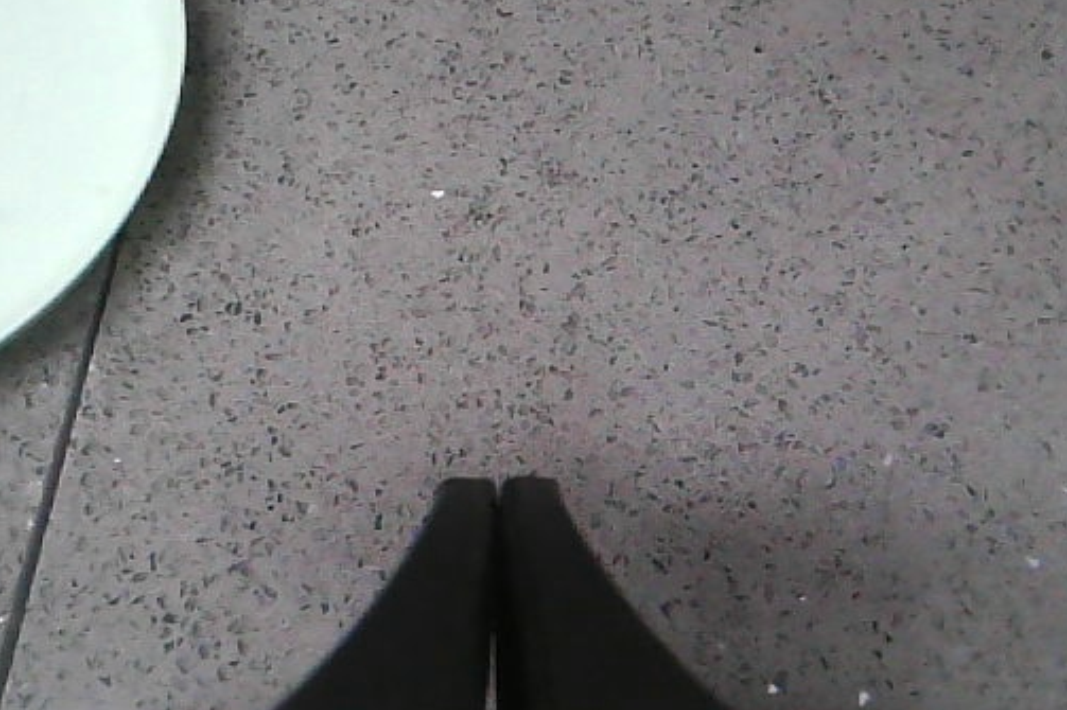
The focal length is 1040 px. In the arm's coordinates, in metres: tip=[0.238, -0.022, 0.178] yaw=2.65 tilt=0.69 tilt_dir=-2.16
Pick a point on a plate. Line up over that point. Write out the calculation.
Plate: pixel (5, 28)
Going straight down, the gripper lands at: (441, 591)
Error right in the image ≈ -0.111 m
Error up in the image ≈ 0.132 m
Image right, in the arm's axes = (cos(yaw), sin(yaw)) = (cos(2.65), sin(2.65)) = (-0.882, 0.472)
Image up, in the arm's axes = (-sin(yaw), cos(yaw)) = (-0.472, -0.882)
Move = error right · image right + error up · image up = -0.111 · (-0.882, 0.472) + 0.132 · (-0.472, -0.882) = (0.036, -0.169) m
Goal = tip + move = (0.238, -0.022) + (0.036, -0.169) = (0.274, -0.191) m
Length of the move = √(0.036² + (-0.169)²) = 0.173 m
Lined up to begin with (within 0.02 m)? 0.173 ≥ 0.02, so no
